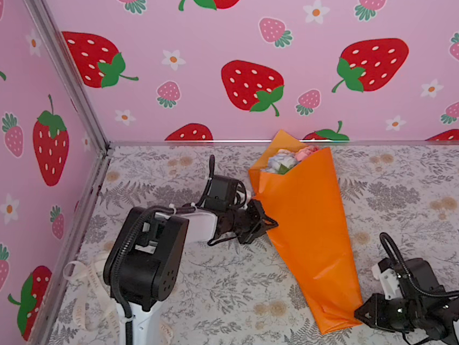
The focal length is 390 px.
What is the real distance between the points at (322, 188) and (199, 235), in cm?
44.6
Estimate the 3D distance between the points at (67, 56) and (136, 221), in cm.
65.6
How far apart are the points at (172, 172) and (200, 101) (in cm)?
22.6
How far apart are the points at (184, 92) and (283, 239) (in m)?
0.514
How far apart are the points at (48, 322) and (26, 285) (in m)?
0.100
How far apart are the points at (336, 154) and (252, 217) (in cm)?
40.5
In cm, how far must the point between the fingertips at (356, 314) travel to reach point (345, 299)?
4.1
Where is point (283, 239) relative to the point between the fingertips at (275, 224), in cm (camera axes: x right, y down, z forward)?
1.8, 3.4, -3.9
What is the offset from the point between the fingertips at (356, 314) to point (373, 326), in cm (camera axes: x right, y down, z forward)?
1.2, -0.9, -9.8
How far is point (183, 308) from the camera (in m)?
0.909
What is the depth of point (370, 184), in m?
1.146
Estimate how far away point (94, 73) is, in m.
1.080
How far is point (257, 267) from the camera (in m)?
0.973
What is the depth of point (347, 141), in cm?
129.2
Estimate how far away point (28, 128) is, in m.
0.917
